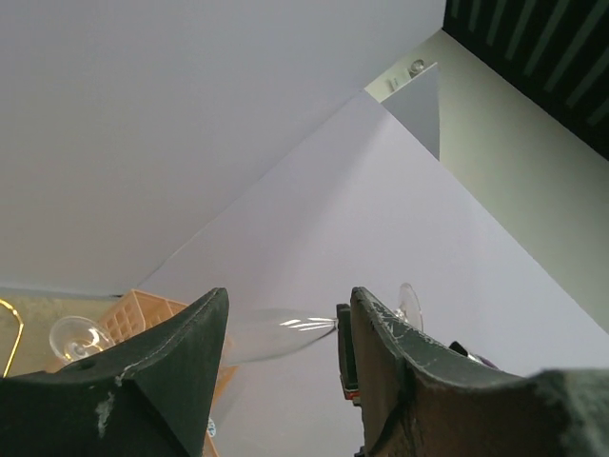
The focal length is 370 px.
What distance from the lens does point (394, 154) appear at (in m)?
0.979

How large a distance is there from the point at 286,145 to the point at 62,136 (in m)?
0.553

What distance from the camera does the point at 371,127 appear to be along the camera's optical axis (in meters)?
1.009

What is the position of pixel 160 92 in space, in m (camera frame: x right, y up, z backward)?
(-0.267, 0.249, -0.659)

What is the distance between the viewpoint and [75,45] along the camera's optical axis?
1.702 feet

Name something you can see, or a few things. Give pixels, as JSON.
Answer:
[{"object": "wine glass", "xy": [277, 333]}]

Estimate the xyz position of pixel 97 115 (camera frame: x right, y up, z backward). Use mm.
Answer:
(-358, 196, -620)

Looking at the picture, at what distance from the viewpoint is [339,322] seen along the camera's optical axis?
0.402 m

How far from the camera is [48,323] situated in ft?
2.586

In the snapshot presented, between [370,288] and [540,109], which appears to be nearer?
[370,288]

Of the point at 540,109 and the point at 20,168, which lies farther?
the point at 540,109

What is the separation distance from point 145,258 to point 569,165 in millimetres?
2183

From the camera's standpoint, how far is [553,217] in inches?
77.53

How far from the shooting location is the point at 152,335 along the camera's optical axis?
0.301 ft

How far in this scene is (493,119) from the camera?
85.71 inches

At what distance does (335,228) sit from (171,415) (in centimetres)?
91.0

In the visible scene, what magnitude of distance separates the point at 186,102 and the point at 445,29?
227.5cm

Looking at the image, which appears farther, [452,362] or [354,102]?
[354,102]
